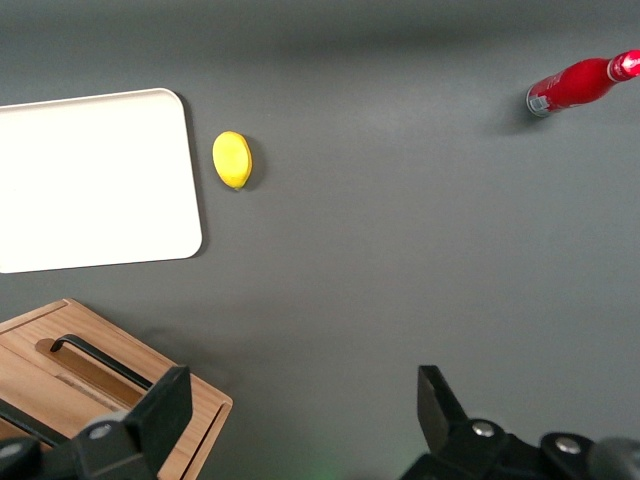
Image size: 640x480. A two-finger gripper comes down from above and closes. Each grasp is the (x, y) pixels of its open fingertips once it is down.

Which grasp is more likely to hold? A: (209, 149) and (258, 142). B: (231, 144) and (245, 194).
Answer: A

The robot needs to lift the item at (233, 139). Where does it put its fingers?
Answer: [[212, 160], [260, 162]]

